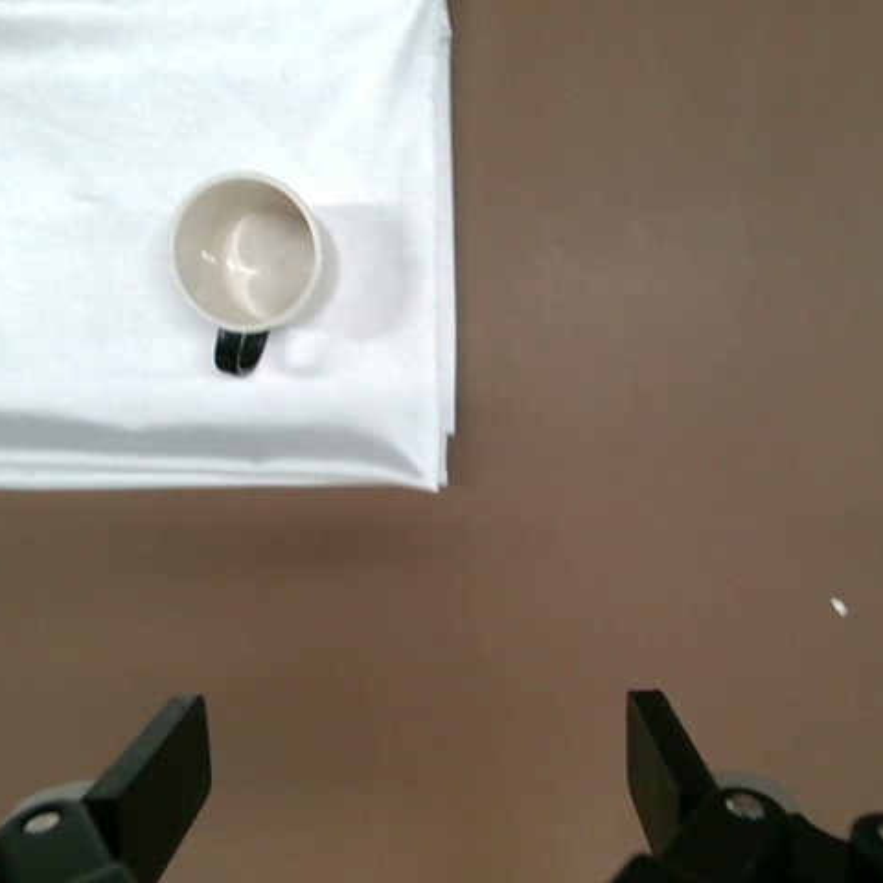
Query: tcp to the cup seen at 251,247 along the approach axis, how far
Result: 37.2 cm
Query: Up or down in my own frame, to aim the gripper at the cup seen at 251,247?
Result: up
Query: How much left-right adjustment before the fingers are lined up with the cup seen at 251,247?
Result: left: 14.1 cm
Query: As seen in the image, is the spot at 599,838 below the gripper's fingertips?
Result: yes
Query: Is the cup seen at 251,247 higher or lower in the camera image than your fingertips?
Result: higher
